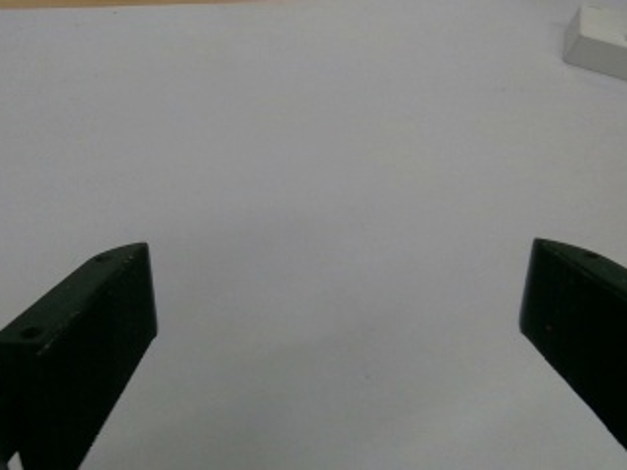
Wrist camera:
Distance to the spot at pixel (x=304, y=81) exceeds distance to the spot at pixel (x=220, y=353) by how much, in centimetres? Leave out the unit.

14

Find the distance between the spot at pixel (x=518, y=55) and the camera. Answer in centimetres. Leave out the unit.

37

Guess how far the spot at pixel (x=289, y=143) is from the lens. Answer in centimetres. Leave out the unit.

24

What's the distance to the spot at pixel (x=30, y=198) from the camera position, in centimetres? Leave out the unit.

19

